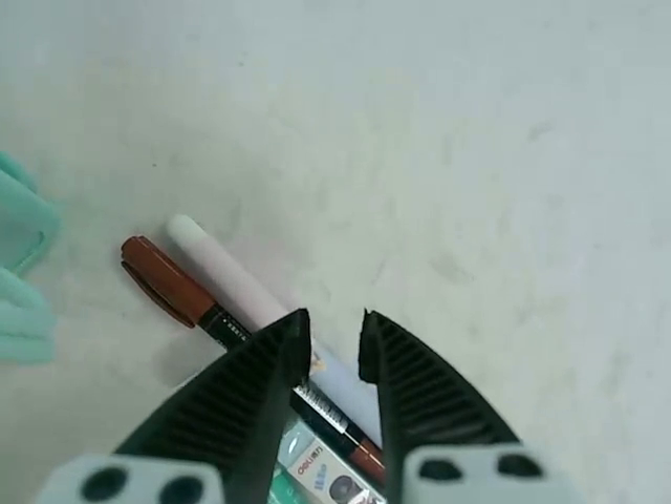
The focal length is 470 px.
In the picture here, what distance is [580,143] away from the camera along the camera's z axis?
213 millimetres

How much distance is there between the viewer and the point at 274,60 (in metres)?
0.204

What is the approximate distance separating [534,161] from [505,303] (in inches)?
2.54

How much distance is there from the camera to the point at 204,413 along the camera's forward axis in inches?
3.53

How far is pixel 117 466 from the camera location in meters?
0.073

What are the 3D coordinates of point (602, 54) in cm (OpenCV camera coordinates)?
(11.8, -9.1, 21.8)

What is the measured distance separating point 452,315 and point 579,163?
0.295ft

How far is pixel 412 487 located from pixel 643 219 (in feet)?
0.627

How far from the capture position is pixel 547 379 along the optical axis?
201 mm

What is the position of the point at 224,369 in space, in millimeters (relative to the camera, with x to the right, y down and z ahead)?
(-26, 25, 103)

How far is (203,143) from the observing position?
196 millimetres

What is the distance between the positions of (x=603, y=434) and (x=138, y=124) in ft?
0.764

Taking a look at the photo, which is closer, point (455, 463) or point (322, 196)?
point (455, 463)

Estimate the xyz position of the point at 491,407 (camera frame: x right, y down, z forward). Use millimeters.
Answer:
(30, 32, 97)

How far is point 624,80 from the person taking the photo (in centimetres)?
21.8

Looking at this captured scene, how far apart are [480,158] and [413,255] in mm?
53

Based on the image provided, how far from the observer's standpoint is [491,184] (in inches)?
8.14

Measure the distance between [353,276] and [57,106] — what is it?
0.140 metres

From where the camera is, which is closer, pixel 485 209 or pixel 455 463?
pixel 455 463

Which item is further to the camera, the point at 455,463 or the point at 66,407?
the point at 66,407

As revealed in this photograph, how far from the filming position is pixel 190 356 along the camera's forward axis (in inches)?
7.39
